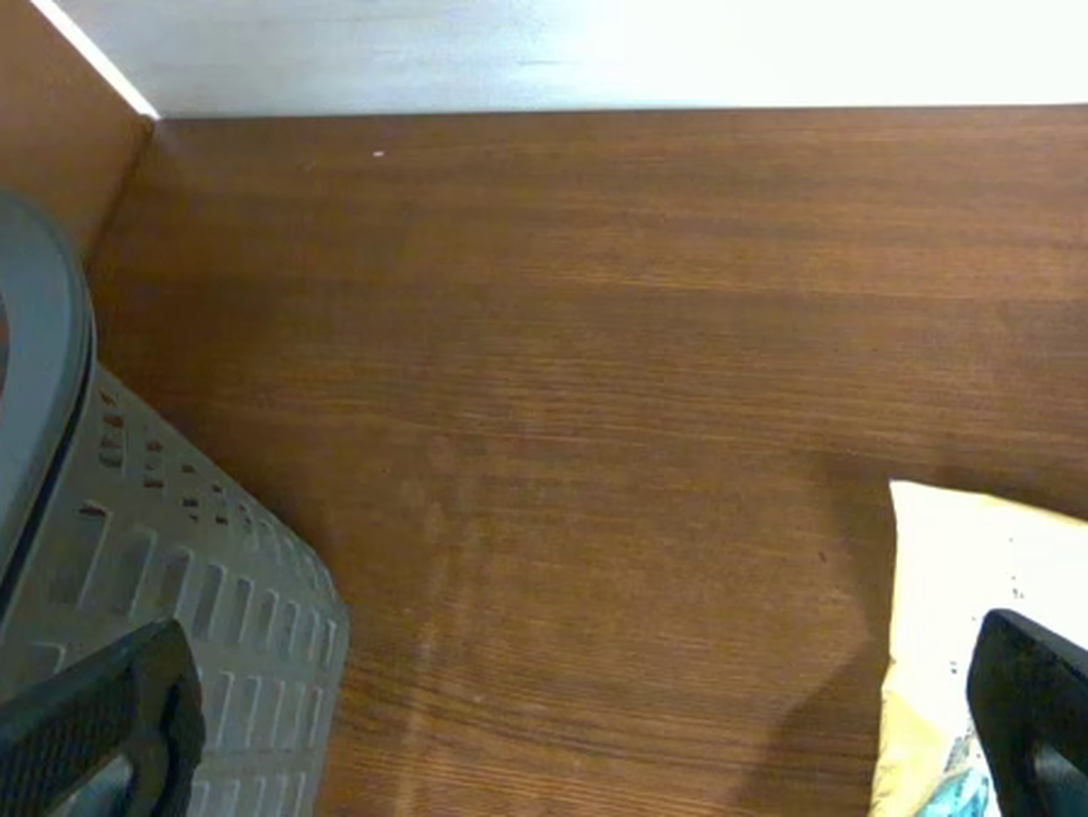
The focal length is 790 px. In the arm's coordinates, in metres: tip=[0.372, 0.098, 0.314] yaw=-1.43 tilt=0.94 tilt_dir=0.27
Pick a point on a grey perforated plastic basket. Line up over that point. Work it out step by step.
Grey perforated plastic basket: at (88, 541)
Where the gripper would land: (698, 754)
Gap right in the image ≈ -0.155 m
Gap up in the image ≈ 0.044 m
Image right, in the arm's axes = (cos(yaw), sin(yaw)) = (cos(-1.43), sin(-1.43)) = (0.140, -0.990)
Image up, in the arm's axes = (-sin(yaw), cos(yaw)) = (0.990, 0.140)
Move = gap right × image right + gap up × image up = -0.155 × (0.140, -0.990) + 0.044 × (0.990, 0.140) = (0.022, 0.160) m
Target = tip + move = (0.372, 0.098) + (0.022, 0.160) = (0.394, 0.258) m
Length of the move = √(0.022² + 0.160²) = 0.162 m
Lined up before moving (within 0.02 m)? 0.162 ≥ 0.02, so no
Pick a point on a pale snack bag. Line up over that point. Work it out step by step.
Pale snack bag: at (992, 553)
Where the gripper would land: (698, 754)
Gap right in the image ≈ 0.138 m
Gap up in the image ≈ 0.080 m
Image right, in the arm's axes = (cos(yaw), sin(yaw)) = (cos(-1.43), sin(-1.43)) = (0.140, -0.990)
Image up, in the arm's axes = (-sin(yaw), cos(yaw)) = (0.990, 0.140)
Move = gap right × image right + gap up × image up = 0.138 × (0.140, -0.990) + 0.080 × (0.990, 0.140) = (0.099, -0.125) m
Target = tip + move = (0.372, 0.098) + (0.099, -0.125) = (0.471, -0.027) m
Length of the move = √(0.099² + (-0.125)²) = 0.159 m
Lined up before moving (within 0.02 m)? 0.159 ≥ 0.02, so no
